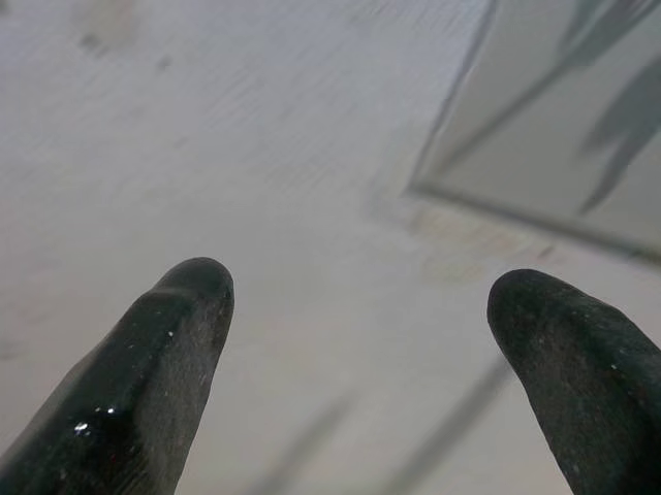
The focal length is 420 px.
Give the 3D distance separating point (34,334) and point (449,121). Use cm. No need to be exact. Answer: 27 cm
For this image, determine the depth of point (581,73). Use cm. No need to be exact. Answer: 19 cm
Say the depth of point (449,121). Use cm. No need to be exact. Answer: 20 cm
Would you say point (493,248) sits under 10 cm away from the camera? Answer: No
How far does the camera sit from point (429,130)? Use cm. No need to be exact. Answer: 20 cm
